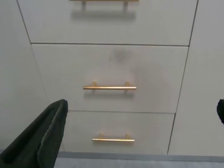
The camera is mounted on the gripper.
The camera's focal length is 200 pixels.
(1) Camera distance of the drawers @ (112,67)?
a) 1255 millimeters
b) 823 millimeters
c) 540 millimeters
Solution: c
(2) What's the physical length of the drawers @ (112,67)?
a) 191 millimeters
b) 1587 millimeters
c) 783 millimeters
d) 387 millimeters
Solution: d
